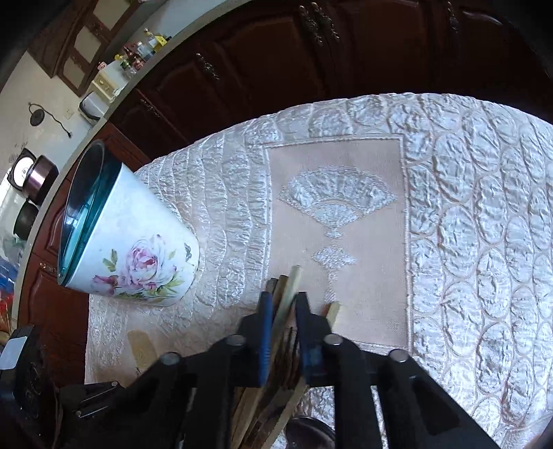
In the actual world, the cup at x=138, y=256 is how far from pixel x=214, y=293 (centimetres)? About 7 cm
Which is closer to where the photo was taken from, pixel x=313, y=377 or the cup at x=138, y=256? Pixel x=313, y=377
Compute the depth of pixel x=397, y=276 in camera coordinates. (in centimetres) About 11 cm
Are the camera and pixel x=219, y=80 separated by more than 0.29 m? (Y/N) Y
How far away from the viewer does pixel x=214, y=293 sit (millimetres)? About 169 mm
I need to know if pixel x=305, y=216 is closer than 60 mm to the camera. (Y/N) N
